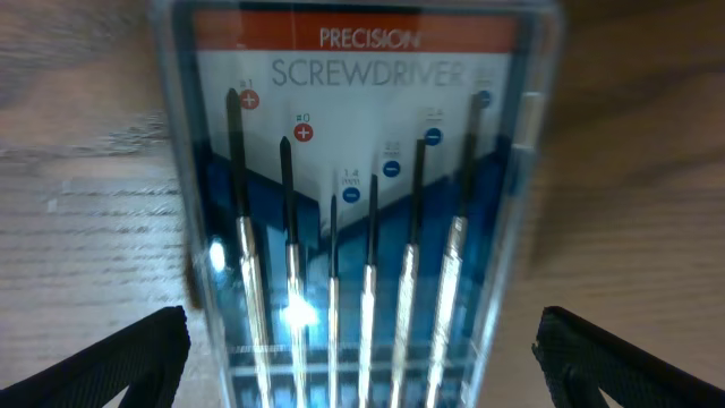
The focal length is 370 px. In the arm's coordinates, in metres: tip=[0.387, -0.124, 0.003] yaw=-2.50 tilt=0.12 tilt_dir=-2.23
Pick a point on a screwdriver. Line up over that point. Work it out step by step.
Screwdriver: at (247, 244)
Spot straight below the gripper: (354, 310)
Offset right in the picture ≈ -0.028 m
Offset up in the picture ≈ 0.023 m
Picture right, in the arm's axes = (cos(yaw), sin(yaw)) = (cos(-2.50), sin(-2.50)) = (-0.801, -0.598)
Picture up, in the arm's axes = (-sin(yaw), cos(yaw)) = (0.598, -0.801)
Move = offset right · picture right + offset up · picture up = -0.028 · (-0.801, -0.598) + 0.023 · (0.598, -0.801) = (0.036, -0.002) m
New position = tip + move = (0.387, -0.124) + (0.036, -0.002) = (0.423, -0.126) m
Length of the move = √(0.036² + (-0.002)²) = 0.036 m
Lined up before moving (within 0.02 m)? 0.036 ≥ 0.02, so no
